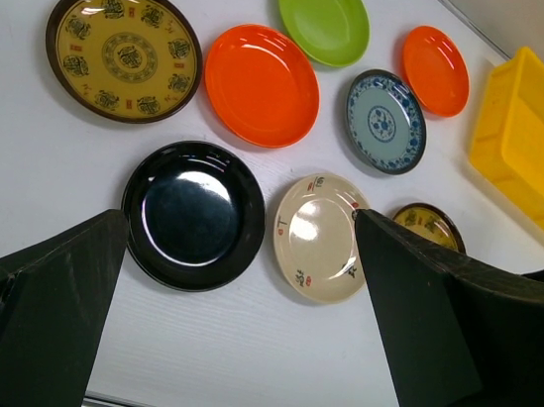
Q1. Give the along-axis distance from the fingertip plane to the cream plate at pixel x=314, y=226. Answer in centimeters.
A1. Still 16.3 centimeters.

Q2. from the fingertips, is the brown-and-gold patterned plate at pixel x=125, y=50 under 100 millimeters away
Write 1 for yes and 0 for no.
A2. 0

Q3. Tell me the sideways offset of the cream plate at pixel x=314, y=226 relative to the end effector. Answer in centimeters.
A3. Approximately 7.8 centimeters right.

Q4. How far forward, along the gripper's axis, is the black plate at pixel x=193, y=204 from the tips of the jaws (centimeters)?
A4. Roughly 14.5 centimeters ahead of the tips.

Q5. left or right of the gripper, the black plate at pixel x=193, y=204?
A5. Hmm, left.

